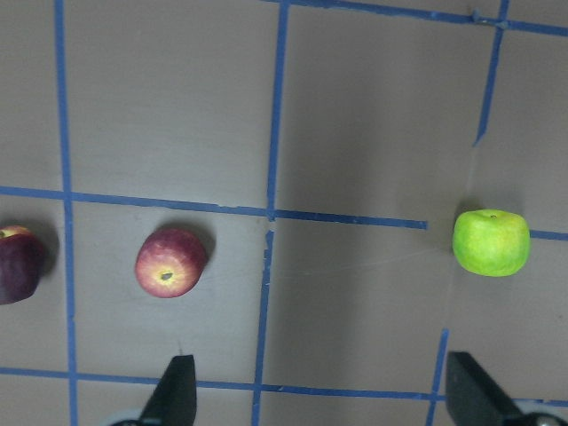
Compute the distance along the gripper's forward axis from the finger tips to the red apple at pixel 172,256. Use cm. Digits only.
27.9

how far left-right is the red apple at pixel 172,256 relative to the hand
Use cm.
left by 13.6

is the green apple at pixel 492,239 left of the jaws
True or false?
False.

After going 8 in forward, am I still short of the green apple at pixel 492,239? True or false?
True.

